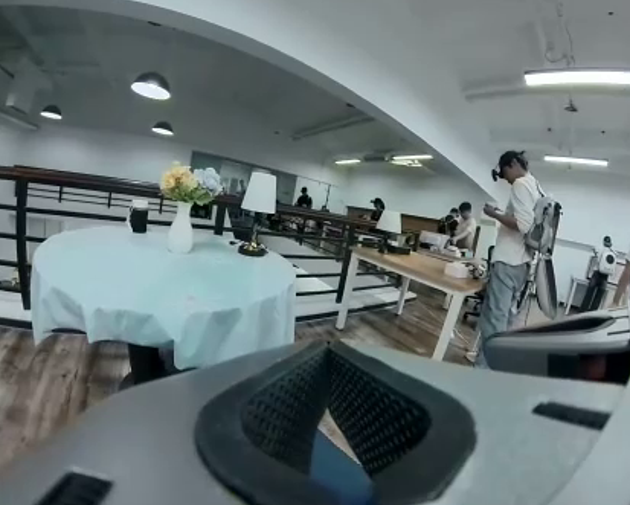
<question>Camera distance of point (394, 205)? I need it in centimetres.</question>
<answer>It's about 618.8 cm away.</answer>
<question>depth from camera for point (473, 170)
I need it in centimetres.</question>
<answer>370.4 cm from the camera.</answer>
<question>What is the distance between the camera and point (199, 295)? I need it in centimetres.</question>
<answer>Its depth is about 55.1 cm.</answer>
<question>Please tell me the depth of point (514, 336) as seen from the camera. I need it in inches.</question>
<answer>Its depth is about 4.5 in.</answer>
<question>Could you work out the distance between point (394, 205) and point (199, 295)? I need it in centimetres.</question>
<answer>~634.4 cm</answer>
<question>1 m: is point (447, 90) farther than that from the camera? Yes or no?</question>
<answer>Yes.</answer>
